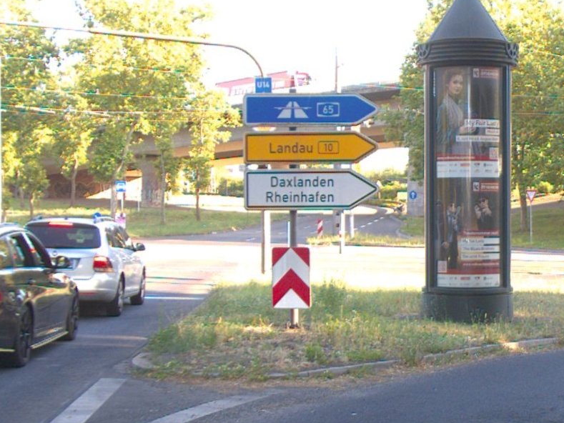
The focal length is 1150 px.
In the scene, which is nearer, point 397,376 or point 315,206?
point 397,376

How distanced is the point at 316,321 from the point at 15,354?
19.4 feet

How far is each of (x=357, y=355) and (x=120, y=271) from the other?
21.1 feet

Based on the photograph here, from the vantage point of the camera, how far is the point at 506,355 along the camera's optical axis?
15039 millimetres

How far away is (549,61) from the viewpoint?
66.5 meters

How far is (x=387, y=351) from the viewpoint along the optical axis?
13752 mm

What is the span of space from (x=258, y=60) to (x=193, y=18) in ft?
171

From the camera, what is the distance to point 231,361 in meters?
11.9

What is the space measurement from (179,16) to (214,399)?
6933 cm

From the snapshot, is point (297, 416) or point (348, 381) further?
point (348, 381)

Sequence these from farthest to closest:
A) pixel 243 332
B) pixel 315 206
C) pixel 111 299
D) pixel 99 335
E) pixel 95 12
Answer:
pixel 95 12 → pixel 111 299 → pixel 99 335 → pixel 315 206 → pixel 243 332

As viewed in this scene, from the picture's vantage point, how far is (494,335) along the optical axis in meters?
16.4

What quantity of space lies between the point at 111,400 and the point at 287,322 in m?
5.05

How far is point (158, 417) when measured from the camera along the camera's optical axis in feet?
31.5

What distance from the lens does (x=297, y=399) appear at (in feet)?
35.2

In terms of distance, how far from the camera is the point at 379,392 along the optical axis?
11452 millimetres

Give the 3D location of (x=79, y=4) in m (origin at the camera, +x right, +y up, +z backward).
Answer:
(-13.53, 13.28, -80.13)

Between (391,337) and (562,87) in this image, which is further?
(562,87)

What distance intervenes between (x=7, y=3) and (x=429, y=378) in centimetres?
7050

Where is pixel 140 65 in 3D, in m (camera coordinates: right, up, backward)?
(-9.17, 9.09, -77.32)

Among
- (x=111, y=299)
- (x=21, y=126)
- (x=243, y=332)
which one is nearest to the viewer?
(x=243, y=332)

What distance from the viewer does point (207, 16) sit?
78.6m

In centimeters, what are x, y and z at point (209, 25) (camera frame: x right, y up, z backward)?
(-492, 1217, -8063)
